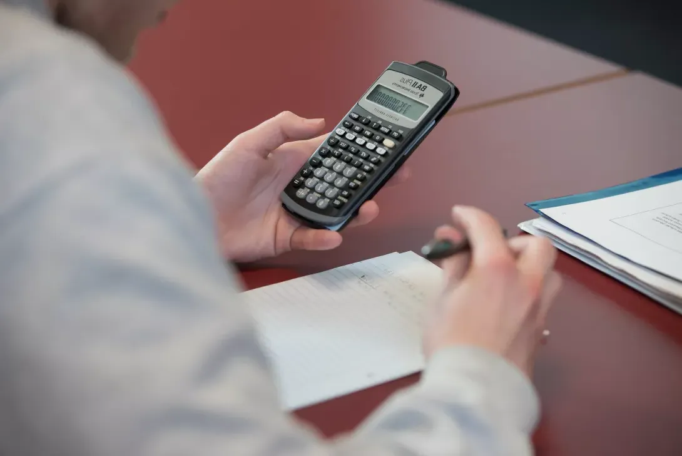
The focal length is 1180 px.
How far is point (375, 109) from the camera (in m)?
1.10
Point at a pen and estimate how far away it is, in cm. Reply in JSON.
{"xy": [446, 248], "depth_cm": 87.8}
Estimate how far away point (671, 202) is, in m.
1.07
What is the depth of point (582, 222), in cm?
104.5
